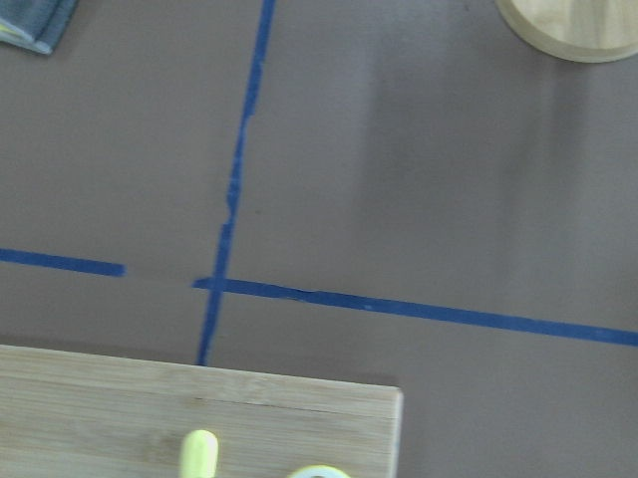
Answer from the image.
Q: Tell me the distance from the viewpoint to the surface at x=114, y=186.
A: 359 millimetres from the camera.
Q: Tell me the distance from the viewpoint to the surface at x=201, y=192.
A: 354 millimetres from the camera.
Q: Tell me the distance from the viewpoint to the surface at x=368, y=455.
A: 310 millimetres from the camera.
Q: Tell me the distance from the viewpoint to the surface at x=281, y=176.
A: 352 millimetres from the camera.
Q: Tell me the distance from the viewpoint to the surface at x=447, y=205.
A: 342 millimetres from the camera.
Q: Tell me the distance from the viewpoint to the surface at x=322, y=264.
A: 343 millimetres from the camera.
